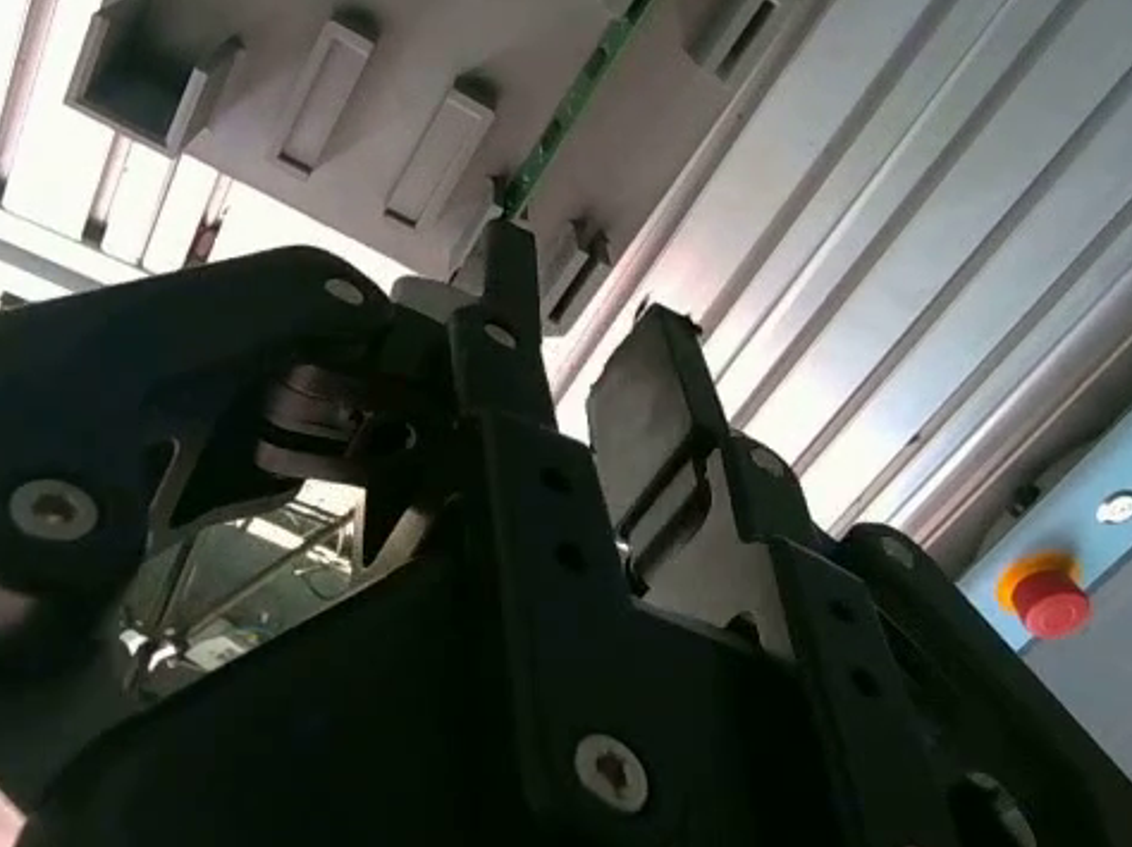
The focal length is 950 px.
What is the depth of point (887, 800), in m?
0.07
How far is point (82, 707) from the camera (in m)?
0.07
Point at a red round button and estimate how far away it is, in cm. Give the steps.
Pixel: (1054, 604)
Edge pixels: (1026, 575), (1074, 631)
Span in pixels = √((1074 − 1026)² + (631 − 575)²) = 74 px
Real span ≈ 3.2 cm
Distance from the camera = focal length × real span / span in pixels = 950 × 3.2 / 74 = 41.1 cm
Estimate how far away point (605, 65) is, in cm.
31.7
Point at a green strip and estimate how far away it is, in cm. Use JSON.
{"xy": [524, 182], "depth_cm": 34.5}
